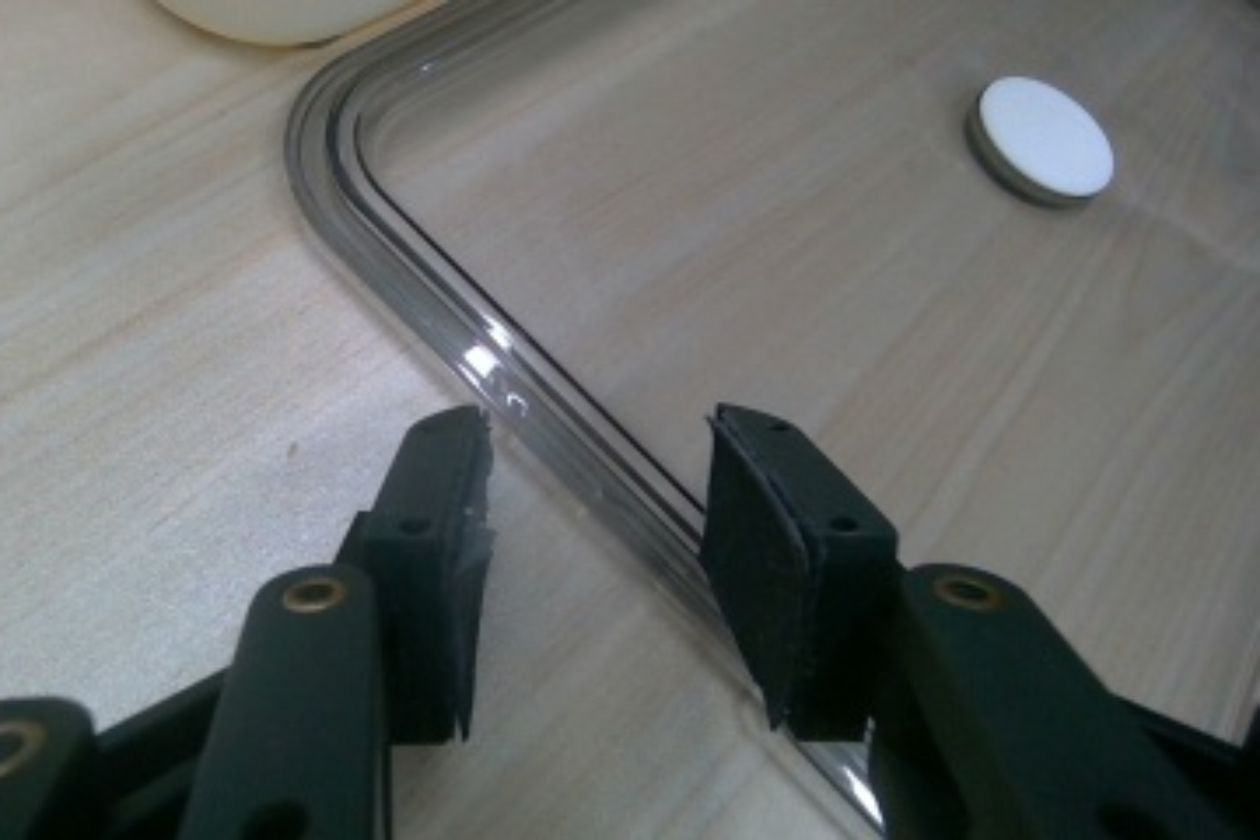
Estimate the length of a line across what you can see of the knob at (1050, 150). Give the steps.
True size ≈ 3.5 cm
Opposite edges: (978, 102), (1103, 185)
Size in the image = √((1103 − 978)² + (185 − 102)²) = 150 px
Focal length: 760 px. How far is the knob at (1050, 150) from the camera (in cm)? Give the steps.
Distance = focal length × true size ÷ size in the image = 760 × 3.5 ÷ 150 = 17.7 cm
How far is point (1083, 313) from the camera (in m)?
0.17
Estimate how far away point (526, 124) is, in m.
0.15
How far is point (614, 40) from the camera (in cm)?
16.5
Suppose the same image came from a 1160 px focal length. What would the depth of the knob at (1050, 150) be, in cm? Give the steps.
Distance = focal length × true size ÷ size in the image = 1160 × 3.5 ÷ 150 = 27.1 cm
